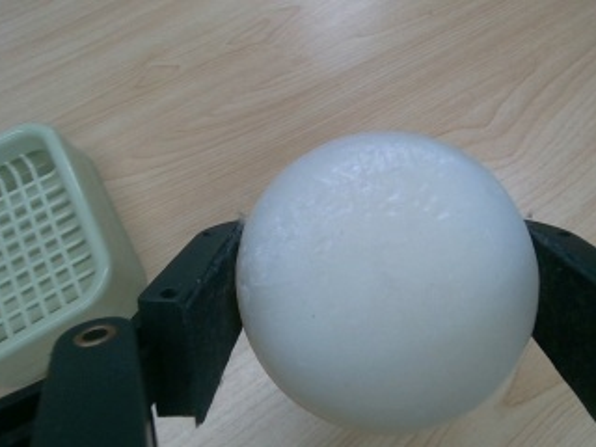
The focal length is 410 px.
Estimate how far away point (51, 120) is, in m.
0.264
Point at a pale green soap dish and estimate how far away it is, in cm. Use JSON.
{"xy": [41, 269], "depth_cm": 20.6}
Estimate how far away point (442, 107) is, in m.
0.257
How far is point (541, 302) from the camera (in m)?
0.087
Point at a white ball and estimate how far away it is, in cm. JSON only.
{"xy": [388, 274], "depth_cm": 7.5}
